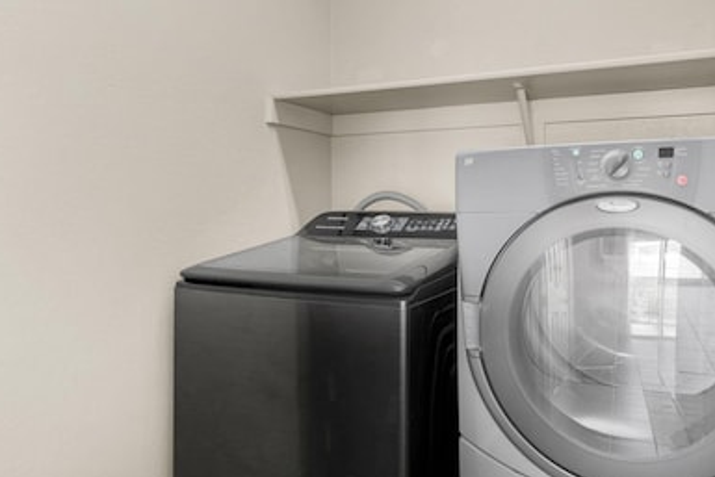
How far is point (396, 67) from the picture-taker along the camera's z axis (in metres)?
2.00

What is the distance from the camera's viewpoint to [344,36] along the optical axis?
208 centimetres

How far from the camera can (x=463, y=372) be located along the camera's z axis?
49.9 inches

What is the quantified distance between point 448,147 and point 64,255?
1.22m

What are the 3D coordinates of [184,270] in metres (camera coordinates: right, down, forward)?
(-0.43, 0.08, 1.44)

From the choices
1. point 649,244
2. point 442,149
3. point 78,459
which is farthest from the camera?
point 442,149

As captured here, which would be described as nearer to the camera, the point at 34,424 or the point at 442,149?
the point at 34,424

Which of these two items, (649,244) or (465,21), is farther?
(465,21)

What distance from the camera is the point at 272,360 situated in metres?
1.27

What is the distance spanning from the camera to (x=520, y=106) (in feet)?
5.35

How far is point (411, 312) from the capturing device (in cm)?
115

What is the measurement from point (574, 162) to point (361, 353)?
0.62 meters

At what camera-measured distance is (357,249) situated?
1569 millimetres

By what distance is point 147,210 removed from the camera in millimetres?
1367

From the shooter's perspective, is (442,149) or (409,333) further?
(442,149)

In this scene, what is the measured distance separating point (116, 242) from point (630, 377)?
1170mm

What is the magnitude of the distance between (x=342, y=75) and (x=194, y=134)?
811 mm

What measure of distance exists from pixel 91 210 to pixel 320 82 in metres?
1.03

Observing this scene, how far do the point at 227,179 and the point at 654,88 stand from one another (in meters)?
1.33

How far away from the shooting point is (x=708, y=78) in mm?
1425

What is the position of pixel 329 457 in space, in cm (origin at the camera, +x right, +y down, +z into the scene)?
(-5, 47, 121)

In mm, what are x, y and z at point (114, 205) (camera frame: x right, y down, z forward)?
(-546, -81, 1293)

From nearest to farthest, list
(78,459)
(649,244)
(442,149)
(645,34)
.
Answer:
1. (649,244)
2. (78,459)
3. (645,34)
4. (442,149)
